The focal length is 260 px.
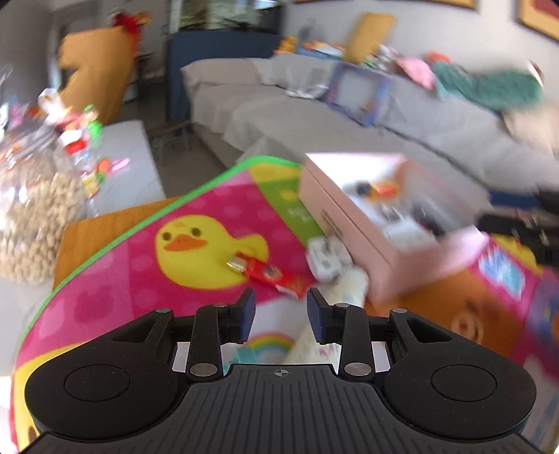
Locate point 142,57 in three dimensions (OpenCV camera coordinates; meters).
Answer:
(-2.001, -2.515, 2.763)

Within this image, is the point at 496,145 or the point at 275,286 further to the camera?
the point at 496,145

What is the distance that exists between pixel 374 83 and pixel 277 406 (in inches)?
51.98

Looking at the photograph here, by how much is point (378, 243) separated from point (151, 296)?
21.0 centimetres

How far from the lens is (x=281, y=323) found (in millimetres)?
213

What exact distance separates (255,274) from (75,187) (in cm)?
39.7

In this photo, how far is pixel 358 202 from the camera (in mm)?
375

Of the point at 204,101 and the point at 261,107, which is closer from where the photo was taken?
the point at 261,107

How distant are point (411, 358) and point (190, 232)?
10.64 inches

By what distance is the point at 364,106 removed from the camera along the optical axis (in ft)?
3.66

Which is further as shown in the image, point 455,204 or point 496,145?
point 496,145

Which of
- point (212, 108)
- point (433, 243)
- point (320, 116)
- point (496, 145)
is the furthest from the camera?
point (212, 108)

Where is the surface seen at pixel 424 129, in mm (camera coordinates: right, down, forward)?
(621, -436, 939)

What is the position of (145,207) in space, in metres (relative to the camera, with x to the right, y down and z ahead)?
(-0.191, -0.032, 0.335)

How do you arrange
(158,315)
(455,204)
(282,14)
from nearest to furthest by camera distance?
(158,315) < (455,204) < (282,14)

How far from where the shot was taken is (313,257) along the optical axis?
256mm

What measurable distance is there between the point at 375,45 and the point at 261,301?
1.49 metres

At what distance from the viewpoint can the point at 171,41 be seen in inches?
57.33

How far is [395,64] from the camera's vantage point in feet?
3.27

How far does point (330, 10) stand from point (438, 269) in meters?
1.99

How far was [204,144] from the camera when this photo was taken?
1.75 m

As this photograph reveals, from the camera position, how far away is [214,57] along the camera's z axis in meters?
1.68

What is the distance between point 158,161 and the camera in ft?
5.00
